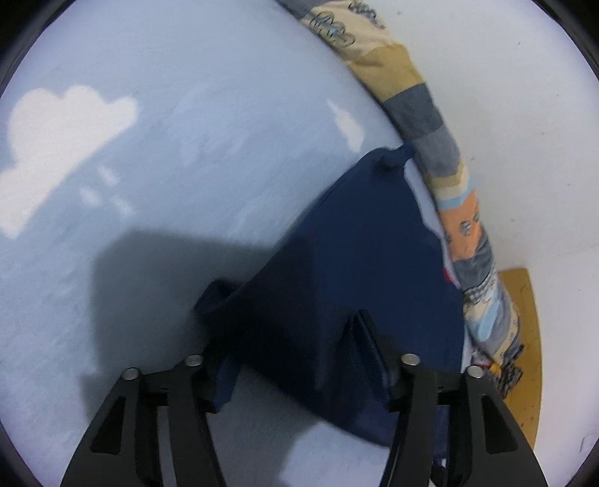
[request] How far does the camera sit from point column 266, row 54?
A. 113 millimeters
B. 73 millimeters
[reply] A
